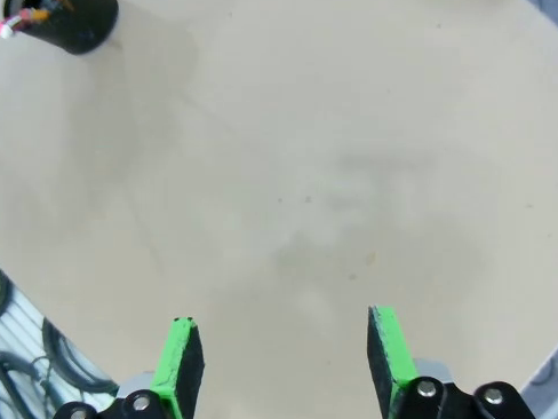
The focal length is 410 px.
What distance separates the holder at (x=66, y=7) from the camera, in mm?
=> 306 millimetres.
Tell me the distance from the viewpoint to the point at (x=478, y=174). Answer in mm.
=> 354 millimetres.
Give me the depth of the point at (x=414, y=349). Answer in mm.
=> 371 millimetres.
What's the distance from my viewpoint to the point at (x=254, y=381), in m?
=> 0.393 metres.
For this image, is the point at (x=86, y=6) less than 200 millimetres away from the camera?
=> Nope.
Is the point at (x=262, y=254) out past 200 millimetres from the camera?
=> Yep.
